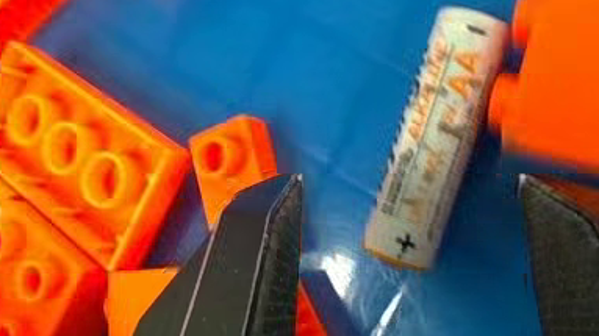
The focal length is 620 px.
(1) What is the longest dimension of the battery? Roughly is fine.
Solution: 5cm end to end.
